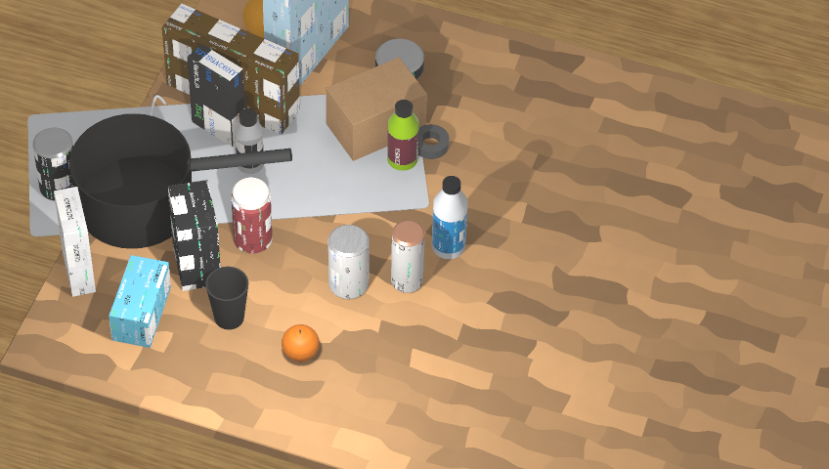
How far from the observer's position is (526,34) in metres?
4.487

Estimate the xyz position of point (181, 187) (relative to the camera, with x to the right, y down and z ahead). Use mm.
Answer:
(-376, -76, 4054)

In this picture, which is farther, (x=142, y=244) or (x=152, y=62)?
(x=152, y=62)

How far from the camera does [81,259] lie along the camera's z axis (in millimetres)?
4042

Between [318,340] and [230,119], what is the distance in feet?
1.506

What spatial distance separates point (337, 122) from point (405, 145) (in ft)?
0.439

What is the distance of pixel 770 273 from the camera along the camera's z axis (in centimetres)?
417.3

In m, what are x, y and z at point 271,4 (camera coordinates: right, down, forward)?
(-0.241, -0.387, 4.227)

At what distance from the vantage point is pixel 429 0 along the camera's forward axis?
550.8cm

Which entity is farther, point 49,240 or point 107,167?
point 49,240

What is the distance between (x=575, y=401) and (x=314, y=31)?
827mm

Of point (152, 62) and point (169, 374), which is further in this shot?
point (152, 62)

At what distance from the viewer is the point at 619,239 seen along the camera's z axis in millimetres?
4209

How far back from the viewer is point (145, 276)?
159.67 inches

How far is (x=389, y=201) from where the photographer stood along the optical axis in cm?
424.6

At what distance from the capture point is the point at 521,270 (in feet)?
13.668

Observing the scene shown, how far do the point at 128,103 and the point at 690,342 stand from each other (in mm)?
1679

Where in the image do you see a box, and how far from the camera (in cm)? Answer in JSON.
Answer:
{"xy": [140, 301], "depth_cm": 402.4}
